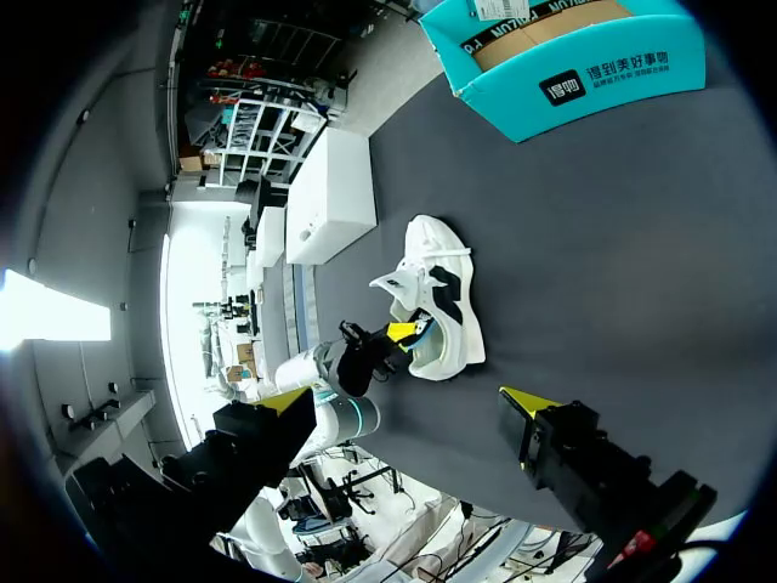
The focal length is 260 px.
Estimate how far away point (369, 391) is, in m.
0.699
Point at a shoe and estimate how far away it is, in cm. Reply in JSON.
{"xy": [430, 279], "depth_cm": 39.2}
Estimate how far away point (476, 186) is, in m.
0.401
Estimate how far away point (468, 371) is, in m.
0.433
